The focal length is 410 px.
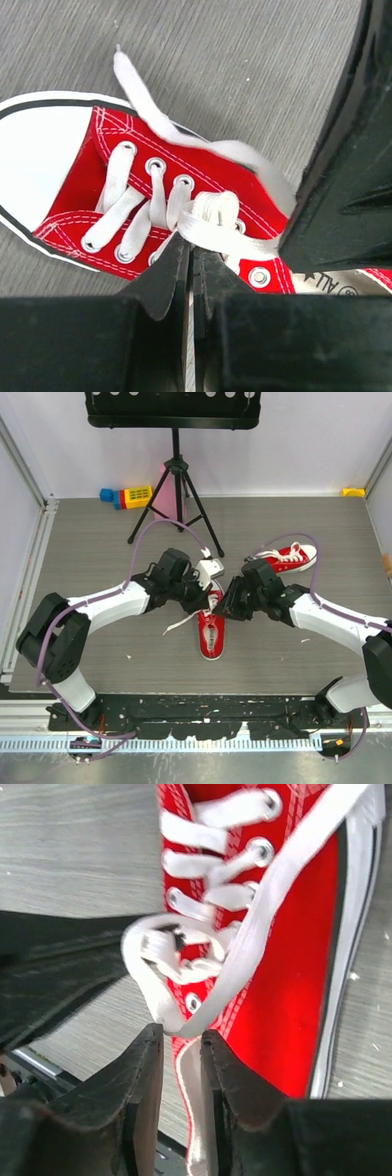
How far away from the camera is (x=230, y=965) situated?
5.19 inches

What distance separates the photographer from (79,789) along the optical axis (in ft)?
0.882

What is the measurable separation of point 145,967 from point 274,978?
5.5cm

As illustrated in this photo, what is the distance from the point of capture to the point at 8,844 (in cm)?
35.5

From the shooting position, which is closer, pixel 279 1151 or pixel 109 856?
pixel 279 1151

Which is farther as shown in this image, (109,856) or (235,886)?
(109,856)

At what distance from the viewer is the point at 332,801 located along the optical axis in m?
0.139

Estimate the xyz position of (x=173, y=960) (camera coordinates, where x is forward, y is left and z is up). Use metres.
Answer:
(0.146, 0.008, 0.007)

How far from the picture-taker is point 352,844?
5.79 inches

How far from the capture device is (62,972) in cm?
13.1

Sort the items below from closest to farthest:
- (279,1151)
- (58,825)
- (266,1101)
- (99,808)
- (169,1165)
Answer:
(279,1151) → (266,1101) → (99,808) → (58,825) → (169,1165)

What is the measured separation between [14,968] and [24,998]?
0.010 meters

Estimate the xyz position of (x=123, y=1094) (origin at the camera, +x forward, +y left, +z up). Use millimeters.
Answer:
(82, 15, -23)

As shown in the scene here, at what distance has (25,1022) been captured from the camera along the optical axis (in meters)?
0.122

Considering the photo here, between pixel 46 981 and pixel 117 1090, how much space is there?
58mm

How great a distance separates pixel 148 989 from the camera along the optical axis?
0.145 metres

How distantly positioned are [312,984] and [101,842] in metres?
0.179

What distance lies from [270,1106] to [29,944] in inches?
3.50

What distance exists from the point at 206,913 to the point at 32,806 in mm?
217

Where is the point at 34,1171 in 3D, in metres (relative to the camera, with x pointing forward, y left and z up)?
(0.039, 0.016, -0.019)

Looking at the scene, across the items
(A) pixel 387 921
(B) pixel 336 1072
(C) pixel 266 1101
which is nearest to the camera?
(C) pixel 266 1101

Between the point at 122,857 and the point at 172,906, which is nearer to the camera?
the point at 172,906

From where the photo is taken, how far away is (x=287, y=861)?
137mm
